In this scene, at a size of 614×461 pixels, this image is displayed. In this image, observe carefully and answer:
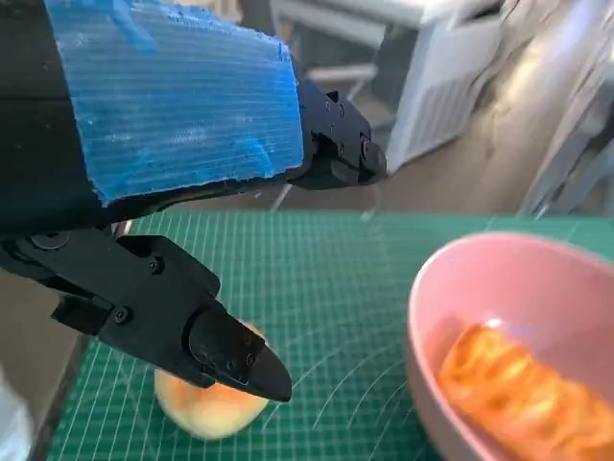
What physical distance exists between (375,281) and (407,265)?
0.04 metres

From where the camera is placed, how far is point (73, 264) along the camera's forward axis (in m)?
0.07

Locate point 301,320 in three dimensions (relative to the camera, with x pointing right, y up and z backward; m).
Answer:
(-0.004, -0.075, -0.326)

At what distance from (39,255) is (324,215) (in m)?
0.38

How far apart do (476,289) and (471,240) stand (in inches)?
1.88

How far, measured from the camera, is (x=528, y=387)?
9.45 inches

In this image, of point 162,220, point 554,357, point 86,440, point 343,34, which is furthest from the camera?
point 343,34

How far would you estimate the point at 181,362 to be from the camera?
86 millimetres

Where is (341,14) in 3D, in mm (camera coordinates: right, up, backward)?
(112, 693, -1188)

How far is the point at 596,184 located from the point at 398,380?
952mm

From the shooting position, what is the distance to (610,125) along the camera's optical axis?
0.89 metres

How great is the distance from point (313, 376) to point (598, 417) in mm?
184

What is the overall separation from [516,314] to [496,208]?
144.4cm

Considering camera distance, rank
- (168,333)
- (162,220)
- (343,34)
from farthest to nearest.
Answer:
(343,34) → (162,220) → (168,333)

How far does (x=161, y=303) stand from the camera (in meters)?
0.08

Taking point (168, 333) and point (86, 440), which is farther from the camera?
point (86, 440)

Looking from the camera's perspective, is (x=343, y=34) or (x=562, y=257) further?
(x=343, y=34)

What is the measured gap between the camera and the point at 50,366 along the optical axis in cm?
27.1

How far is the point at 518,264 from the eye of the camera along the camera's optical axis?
29.6 cm

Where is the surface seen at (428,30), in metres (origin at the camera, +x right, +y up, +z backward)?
(0.389, 0.643, -1.186)

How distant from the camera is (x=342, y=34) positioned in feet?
4.01

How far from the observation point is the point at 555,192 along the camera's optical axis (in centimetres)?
107.2
